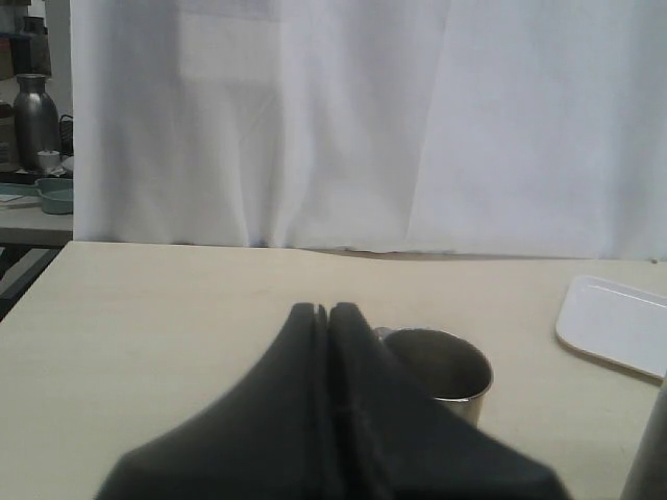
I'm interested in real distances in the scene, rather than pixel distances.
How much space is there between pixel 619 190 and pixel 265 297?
522 millimetres

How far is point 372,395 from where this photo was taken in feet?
0.249

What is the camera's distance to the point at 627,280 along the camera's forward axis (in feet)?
2.330

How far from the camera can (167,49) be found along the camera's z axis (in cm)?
62.4

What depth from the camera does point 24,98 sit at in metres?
0.992

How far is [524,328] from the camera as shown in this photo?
57.7cm

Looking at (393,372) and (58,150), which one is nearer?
(393,372)

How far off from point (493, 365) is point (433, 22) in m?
0.400

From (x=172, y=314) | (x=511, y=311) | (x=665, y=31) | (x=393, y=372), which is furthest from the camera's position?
(x=665, y=31)

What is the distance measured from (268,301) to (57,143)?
0.707 m

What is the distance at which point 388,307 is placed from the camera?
1.954ft

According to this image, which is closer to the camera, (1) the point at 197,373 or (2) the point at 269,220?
(1) the point at 197,373

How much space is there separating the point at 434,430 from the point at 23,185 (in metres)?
1.016

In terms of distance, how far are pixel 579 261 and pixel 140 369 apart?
0.618 m

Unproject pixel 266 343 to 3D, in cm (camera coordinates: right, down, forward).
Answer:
(-6.5, 11.7, 51.4)

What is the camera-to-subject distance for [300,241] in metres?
0.724

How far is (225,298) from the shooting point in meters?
0.589

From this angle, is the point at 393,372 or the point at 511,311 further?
the point at 511,311

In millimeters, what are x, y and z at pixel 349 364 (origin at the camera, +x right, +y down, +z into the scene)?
(3, 23, 86)

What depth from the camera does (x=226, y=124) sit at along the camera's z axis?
2.162 ft

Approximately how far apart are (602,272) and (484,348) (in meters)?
0.305

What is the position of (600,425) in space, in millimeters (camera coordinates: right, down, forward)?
(229, 170, 441)

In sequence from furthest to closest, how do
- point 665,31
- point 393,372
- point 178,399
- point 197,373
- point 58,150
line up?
point 58,150 > point 665,31 > point 197,373 > point 178,399 > point 393,372
